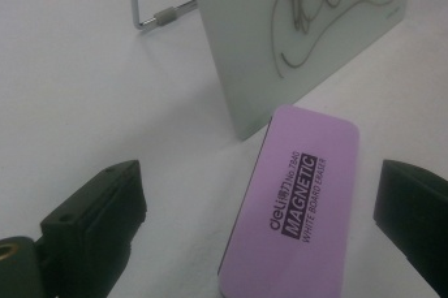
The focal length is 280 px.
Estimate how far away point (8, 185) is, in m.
0.167
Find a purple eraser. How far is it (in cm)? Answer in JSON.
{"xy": [281, 271], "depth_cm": 12.1}
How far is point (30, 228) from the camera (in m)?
0.155
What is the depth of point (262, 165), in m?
0.148
